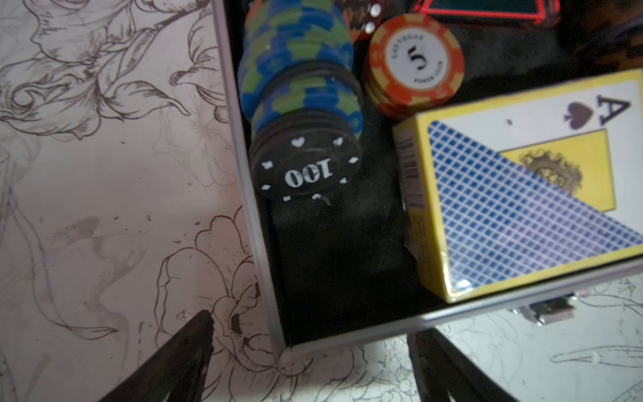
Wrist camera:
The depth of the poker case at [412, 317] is 3 in.
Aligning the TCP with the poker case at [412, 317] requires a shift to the right.
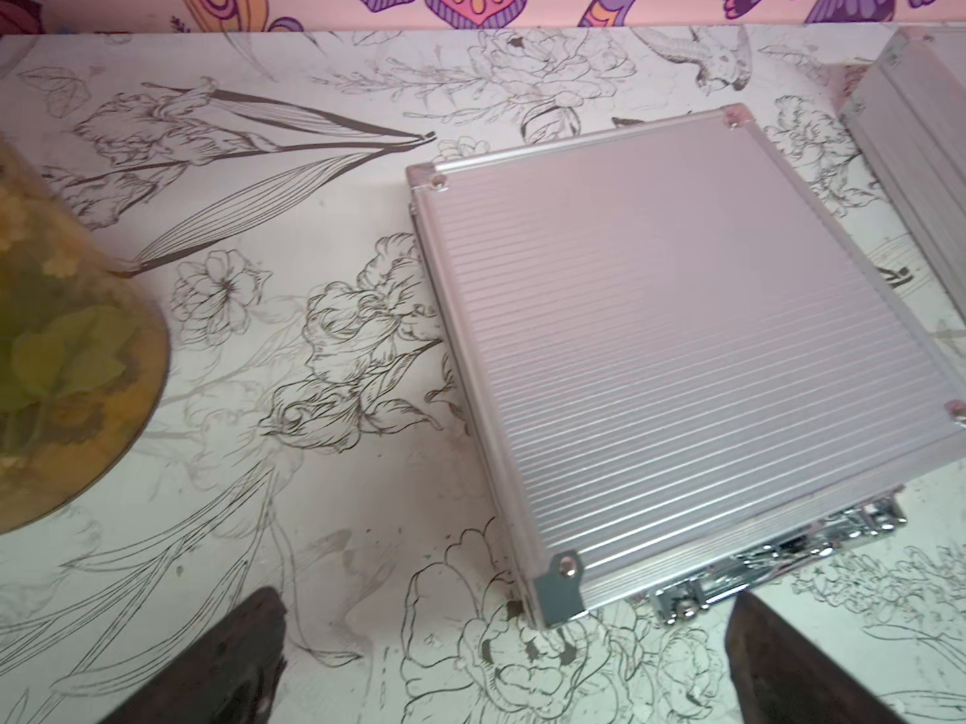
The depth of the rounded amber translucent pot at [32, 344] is 8 in.
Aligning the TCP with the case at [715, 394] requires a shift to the right.
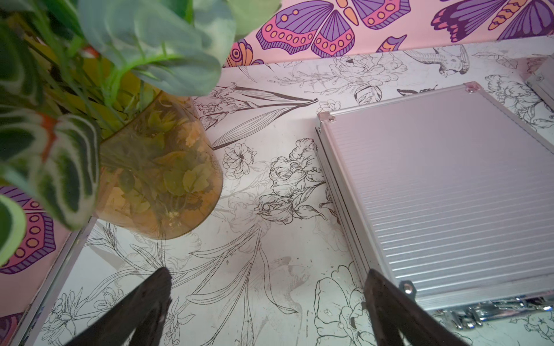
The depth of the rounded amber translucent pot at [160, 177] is 7 in.
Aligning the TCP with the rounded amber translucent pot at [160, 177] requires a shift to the left.
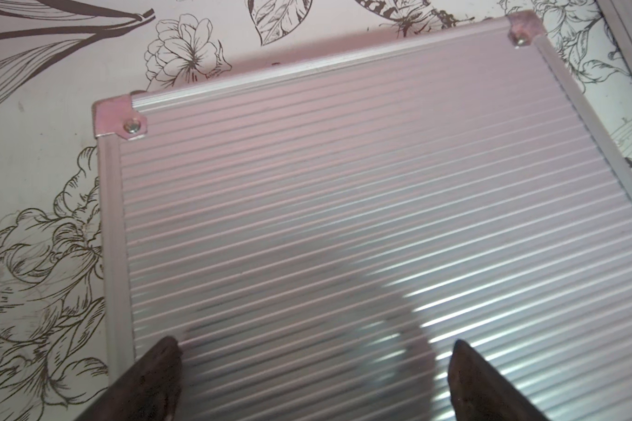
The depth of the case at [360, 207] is 5 in.
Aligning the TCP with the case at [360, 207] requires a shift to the right.
